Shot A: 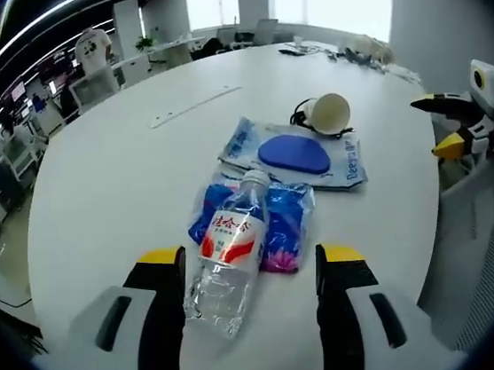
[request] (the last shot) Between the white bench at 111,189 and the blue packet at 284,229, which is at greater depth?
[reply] The white bench
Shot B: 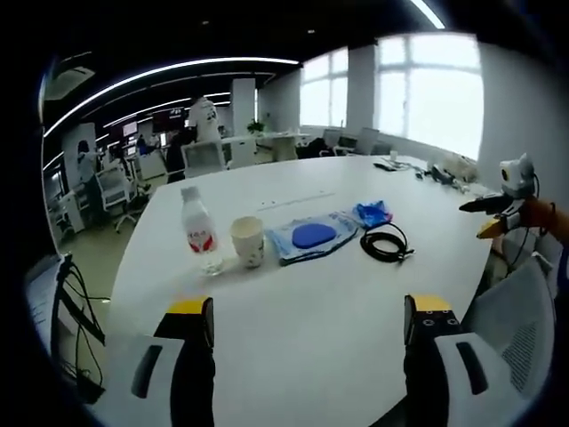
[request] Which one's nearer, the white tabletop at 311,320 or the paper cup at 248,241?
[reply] The white tabletop
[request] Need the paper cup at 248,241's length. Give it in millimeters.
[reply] Roughly 99 mm
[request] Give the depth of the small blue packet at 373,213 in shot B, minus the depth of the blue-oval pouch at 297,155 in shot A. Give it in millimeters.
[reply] 253 mm
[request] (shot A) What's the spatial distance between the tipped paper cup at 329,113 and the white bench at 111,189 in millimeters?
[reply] Roughly 400 mm
